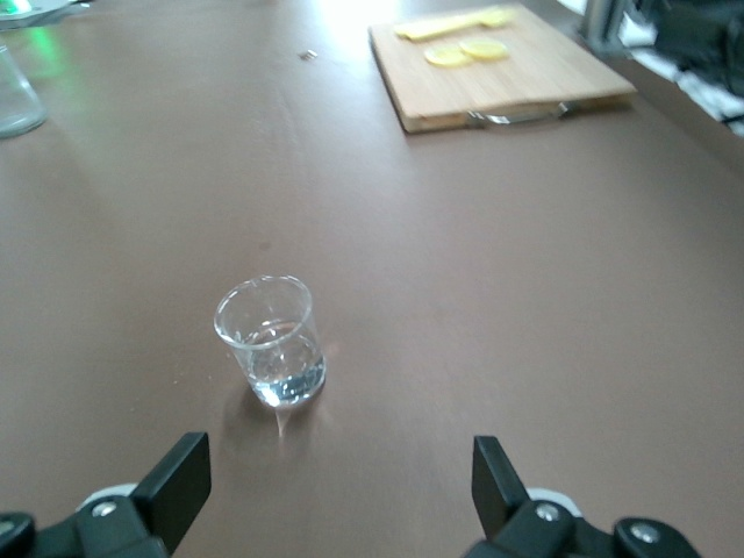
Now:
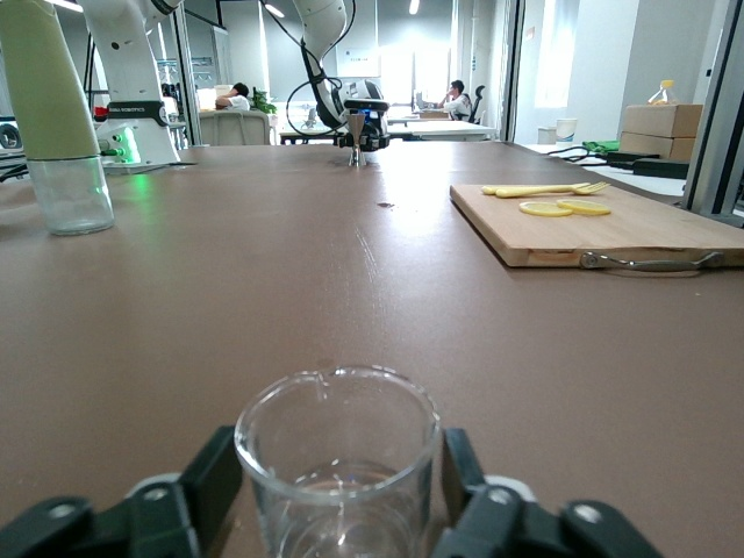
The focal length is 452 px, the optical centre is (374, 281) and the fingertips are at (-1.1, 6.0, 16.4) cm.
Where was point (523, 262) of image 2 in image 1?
[419, 127]
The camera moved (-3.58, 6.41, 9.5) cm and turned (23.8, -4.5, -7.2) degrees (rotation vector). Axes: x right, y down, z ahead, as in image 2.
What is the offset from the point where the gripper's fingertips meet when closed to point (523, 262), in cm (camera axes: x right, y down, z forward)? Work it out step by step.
In image 1: (419, 127)
Lens distortion: small
Corrected for the turn = (419, 127) rotated by (-23.8, 4.5, 7.2) degrees = (459, 328)
Disparity in y = 328 - 262 = 66 px
Pixels from centre = 328 - 281 = 47 px
Depth = (focal length · move down - pixels from centre · move ahead) / disparity = (452 · 6.41 - 47 · 9.5) / 66 = (2897.32 - 446.5) / 66 = 2450.82 / 66 = 37.1 cm
Right of the camera = (x - centre x) · depth / focal length = (523 - 374) · 37.1 / 452 = 12.2 cm
Down from the camera = (y - centre y) · depth / focal length = (262 - 281) · 37.1 / 452 = -1.6 cm
From the fingertips = (right, down, depth) - fingertips = (12.2, -1.6, 37.1) - (-1.1, 6.0, 16.4) = (13.3, -7.6, 20.7) cm
Between the fingers? no
